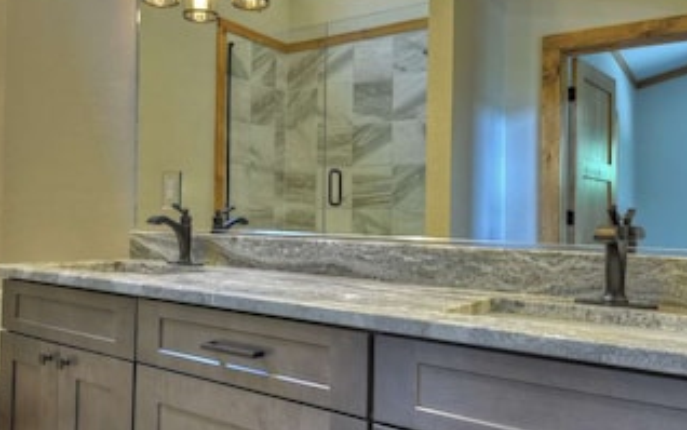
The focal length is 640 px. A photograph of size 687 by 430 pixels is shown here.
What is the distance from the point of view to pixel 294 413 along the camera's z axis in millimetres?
1255

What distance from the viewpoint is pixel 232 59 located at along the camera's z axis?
2.22 m

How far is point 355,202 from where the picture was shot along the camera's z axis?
1.95 m

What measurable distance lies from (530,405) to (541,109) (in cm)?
89

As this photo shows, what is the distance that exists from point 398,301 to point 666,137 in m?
0.71

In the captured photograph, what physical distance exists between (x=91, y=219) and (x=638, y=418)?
207 centimetres

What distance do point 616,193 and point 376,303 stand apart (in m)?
0.64

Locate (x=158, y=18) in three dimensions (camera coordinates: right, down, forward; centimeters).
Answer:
(-71, -75, 232)

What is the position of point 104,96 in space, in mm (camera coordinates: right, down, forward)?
(-961, -478, 2426)

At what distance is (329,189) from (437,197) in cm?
37

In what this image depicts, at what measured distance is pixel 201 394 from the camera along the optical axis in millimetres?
1382

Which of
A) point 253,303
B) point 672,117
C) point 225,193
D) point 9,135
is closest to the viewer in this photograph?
point 253,303

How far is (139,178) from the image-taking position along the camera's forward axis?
2.33 metres

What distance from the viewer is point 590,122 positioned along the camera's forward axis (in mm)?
1642

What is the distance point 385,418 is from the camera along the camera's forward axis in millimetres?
1157

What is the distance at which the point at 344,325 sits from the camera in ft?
3.90

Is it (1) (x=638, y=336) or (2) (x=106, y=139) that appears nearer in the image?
(1) (x=638, y=336)

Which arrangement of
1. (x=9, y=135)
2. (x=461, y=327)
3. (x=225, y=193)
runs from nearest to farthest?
(x=461, y=327) < (x=225, y=193) < (x=9, y=135)

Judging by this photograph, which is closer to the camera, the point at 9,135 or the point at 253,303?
the point at 253,303

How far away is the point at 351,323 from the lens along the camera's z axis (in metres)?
1.18

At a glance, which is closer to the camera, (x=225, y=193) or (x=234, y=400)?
(x=234, y=400)

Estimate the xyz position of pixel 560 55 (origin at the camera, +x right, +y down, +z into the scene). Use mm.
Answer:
(532, -405, 1688)

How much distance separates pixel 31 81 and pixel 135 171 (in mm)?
811
